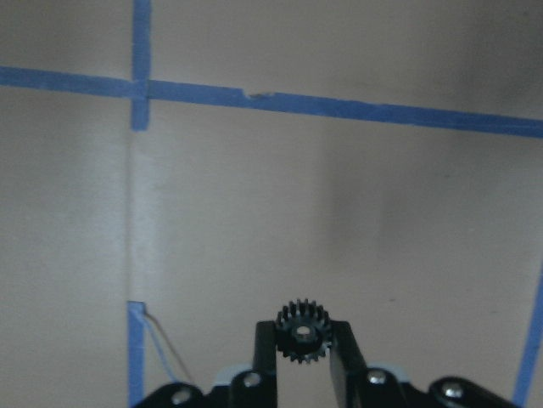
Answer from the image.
1. How much jaw opening does the smaller black gear require? Answer in inches. Tell me briefly.
About 0.8 in across.
